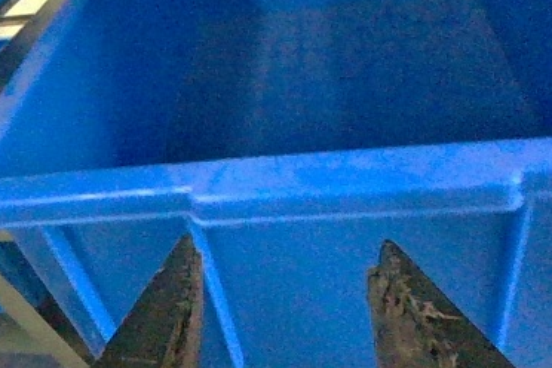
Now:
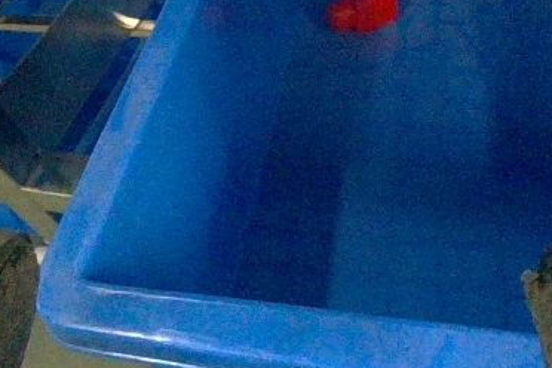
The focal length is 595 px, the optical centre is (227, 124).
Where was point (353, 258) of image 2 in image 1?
hidden
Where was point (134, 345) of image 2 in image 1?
[9, 211]
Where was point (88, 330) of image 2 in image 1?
out of view
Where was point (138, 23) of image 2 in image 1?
hidden
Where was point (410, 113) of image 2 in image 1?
[279, 118]
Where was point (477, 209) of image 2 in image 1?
hidden
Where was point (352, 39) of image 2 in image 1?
[232, 70]
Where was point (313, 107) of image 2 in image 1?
[201, 124]
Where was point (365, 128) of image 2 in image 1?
[243, 133]
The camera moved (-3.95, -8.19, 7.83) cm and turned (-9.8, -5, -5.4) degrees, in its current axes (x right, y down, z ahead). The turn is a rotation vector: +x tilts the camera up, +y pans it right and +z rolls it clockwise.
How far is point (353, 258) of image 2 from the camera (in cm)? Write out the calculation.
In image 1: hidden, so can't triangulate
Estimated depth ~ 37.6 cm
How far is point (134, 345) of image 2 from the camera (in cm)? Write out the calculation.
In image 1: (9, 211)
Lens distortion: small
Corrected for the turn = (9, 211) rotated by (9.8, 5, 5.4) degrees = (65, 90)
Shift in y = 90 - 345 = -255 px
Pixels from centre = 90 - 124 = -34 px
Depth = (focal length * move down - pixels from centre * move ahead) / shift = (595 * (-8.19) - (-34) * 7.83) / (-255) = (-4873.05 - (-266.22)) / (-255) = -4606.83 / (-255) = 18.1 cm
